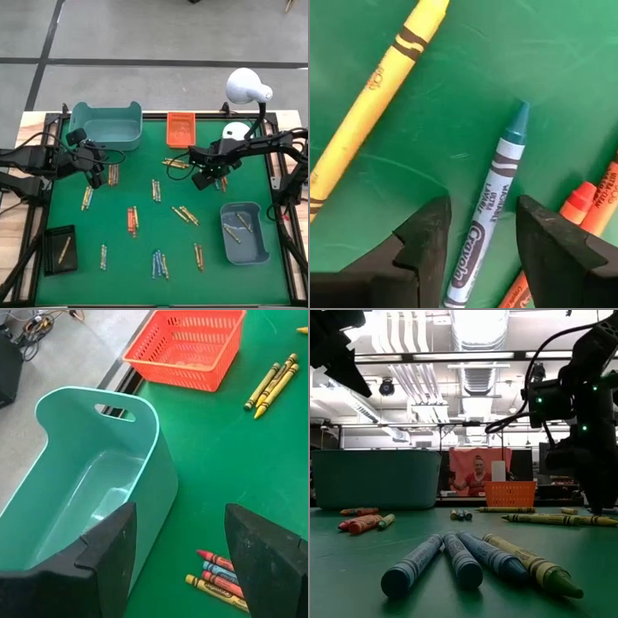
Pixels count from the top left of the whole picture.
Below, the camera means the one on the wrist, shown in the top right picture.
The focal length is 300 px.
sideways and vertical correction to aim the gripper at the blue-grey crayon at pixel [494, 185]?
right by 0.2 cm, up by 1.1 cm
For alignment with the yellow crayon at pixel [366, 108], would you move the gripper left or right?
left
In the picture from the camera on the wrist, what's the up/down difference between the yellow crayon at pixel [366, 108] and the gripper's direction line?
up by 3.9 cm
